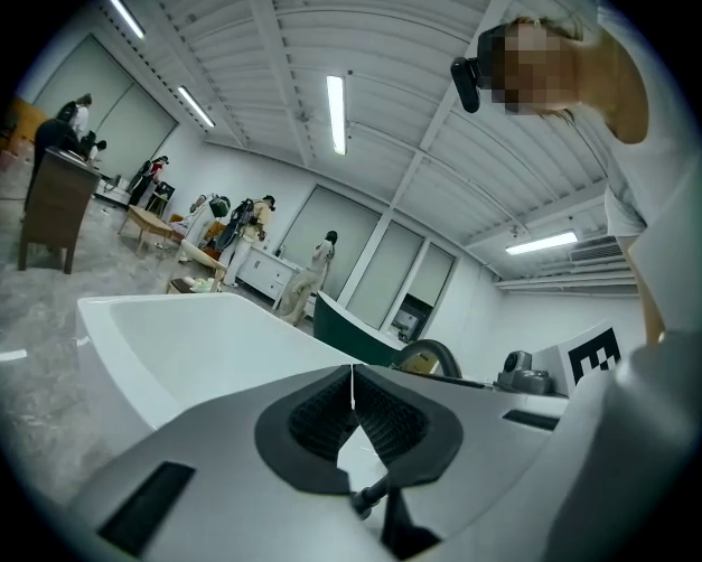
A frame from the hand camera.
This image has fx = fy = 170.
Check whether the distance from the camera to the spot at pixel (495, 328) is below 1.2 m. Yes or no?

No.

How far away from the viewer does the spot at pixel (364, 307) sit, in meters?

The camera is 3.246 m from the spot at pixel (364, 307).

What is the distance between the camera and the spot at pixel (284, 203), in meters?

The camera is 3.250 m from the spot at pixel (284, 203).

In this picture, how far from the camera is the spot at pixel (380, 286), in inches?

That's 128.7 in.

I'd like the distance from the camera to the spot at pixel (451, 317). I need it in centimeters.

That's 313.5 cm.

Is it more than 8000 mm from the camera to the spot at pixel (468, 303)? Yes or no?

No.

